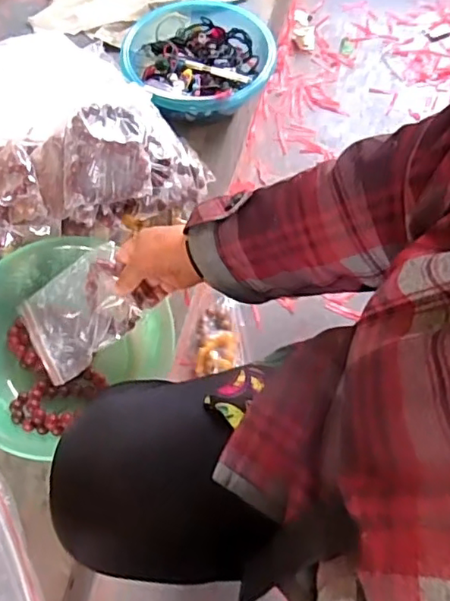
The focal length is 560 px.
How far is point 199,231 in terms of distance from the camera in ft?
1.61

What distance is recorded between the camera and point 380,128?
1049 mm

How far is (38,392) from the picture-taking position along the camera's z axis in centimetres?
61.6

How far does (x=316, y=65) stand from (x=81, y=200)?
0.72 metres

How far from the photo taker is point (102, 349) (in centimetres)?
64.2

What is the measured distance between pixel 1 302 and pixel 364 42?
92.6 cm

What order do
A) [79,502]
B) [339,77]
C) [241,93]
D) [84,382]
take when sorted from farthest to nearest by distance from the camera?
[339,77] → [241,93] → [84,382] → [79,502]

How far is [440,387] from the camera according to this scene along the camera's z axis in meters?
0.23

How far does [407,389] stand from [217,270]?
0.888ft

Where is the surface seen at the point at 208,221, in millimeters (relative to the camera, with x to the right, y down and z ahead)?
(-15, -71, 487)

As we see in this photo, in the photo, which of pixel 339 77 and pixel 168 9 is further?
pixel 339 77

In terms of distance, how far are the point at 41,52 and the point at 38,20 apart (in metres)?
0.10

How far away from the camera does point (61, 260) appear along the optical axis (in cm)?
66.5

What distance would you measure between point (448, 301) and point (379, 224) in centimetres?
13.7

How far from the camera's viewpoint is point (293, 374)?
428mm

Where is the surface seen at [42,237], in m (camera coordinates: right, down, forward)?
(-0.221, -0.076, 0.652)

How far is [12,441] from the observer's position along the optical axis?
0.57 metres

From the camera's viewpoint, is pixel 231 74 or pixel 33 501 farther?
pixel 231 74

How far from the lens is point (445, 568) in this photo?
220 mm

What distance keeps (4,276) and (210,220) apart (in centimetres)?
30.9

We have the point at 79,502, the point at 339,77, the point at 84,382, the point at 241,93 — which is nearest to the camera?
the point at 79,502

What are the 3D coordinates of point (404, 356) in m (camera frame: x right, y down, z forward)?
(0.072, 0.020, 0.254)

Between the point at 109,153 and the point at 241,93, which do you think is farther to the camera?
the point at 241,93
